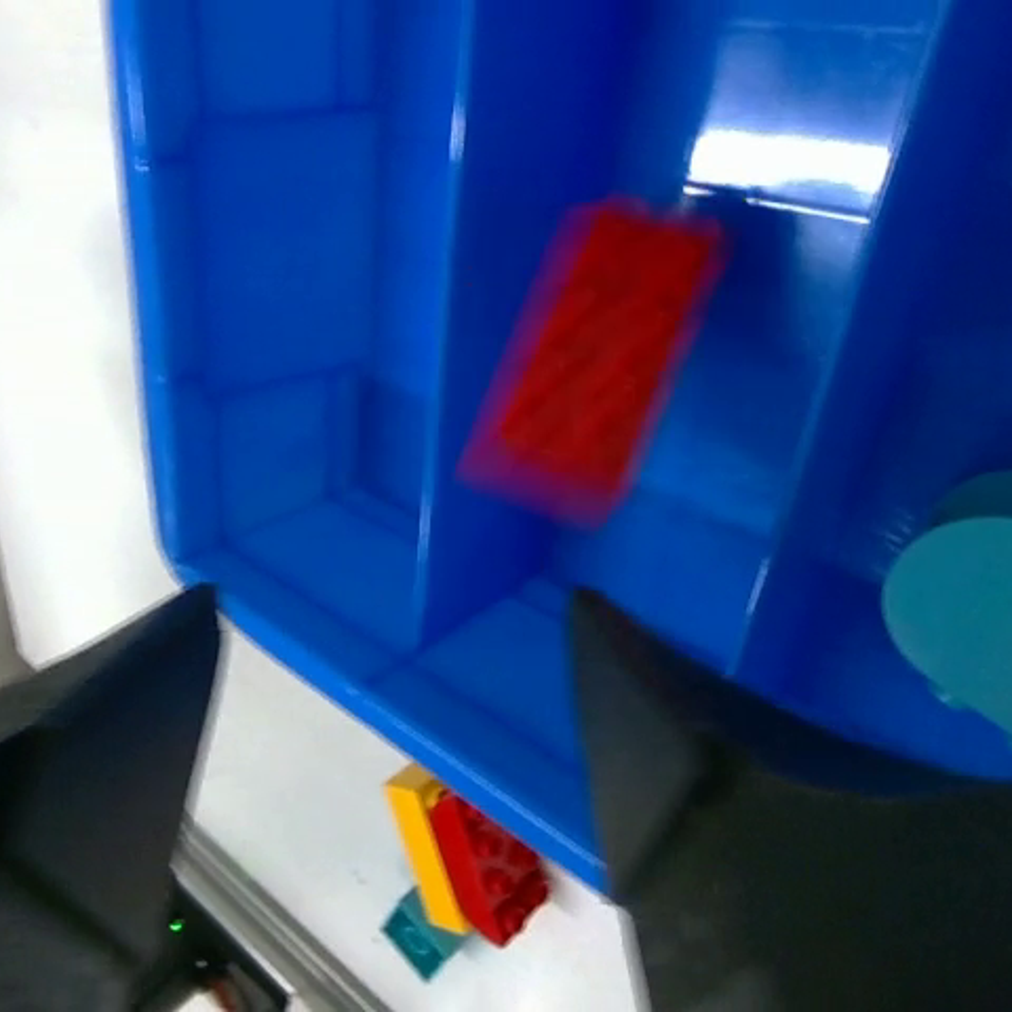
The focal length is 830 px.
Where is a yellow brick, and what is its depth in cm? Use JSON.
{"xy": [412, 791], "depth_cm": 31.0}
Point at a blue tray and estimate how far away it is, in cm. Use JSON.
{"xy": [355, 173], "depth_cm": 25.2}
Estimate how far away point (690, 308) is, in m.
0.173
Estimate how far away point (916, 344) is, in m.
0.170
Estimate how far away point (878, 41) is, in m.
0.161
